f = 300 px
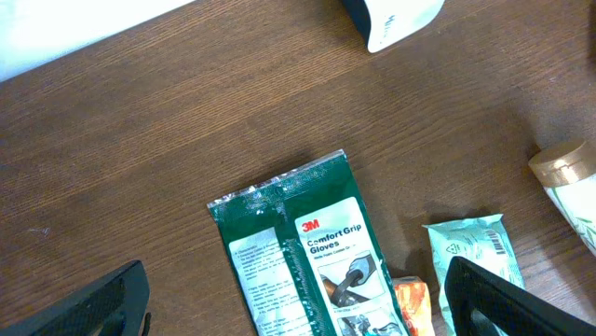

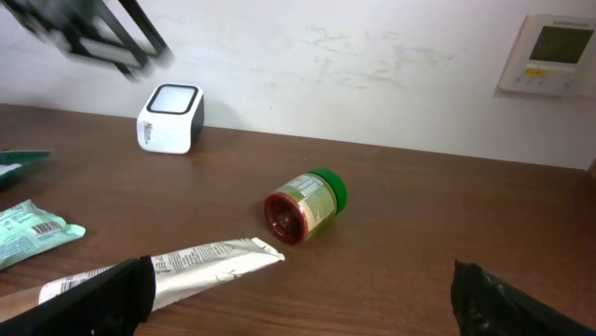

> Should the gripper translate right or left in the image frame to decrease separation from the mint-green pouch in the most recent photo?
Left
